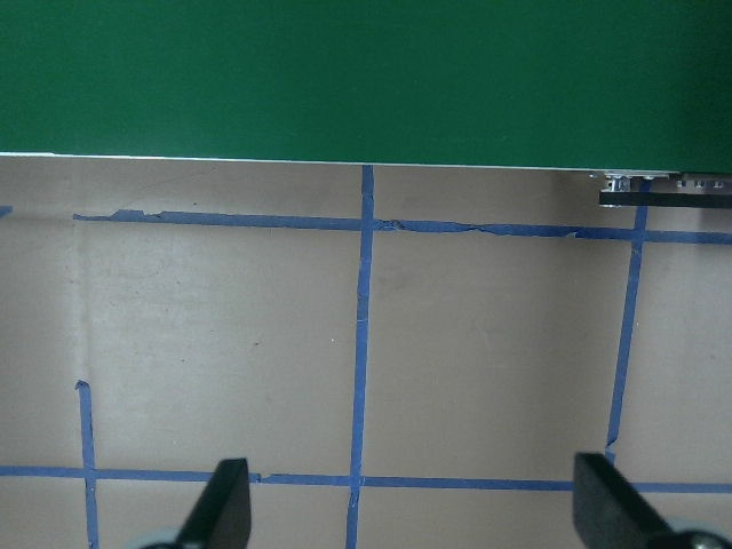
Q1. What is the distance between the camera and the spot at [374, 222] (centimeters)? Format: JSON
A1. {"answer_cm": 45.3}

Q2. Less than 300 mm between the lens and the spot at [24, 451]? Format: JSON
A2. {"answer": false}

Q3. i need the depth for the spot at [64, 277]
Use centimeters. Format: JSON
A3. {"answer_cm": 45.6}

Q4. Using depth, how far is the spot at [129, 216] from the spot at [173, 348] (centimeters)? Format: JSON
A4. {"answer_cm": 12.0}

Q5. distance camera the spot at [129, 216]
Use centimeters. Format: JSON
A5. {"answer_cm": 44.8}

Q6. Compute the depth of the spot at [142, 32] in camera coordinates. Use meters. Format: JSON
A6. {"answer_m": 0.357}

